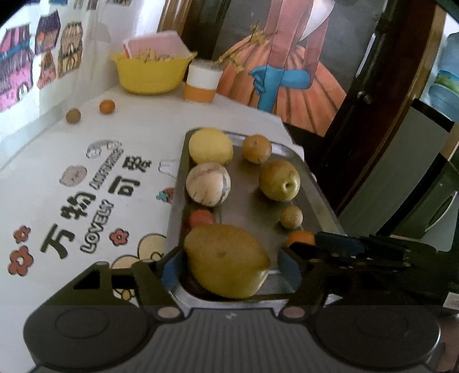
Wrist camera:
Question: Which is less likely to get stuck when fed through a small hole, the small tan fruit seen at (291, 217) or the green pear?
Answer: the small tan fruit

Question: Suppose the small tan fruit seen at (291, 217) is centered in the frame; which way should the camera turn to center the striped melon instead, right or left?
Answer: left

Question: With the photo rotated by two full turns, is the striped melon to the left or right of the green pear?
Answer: left

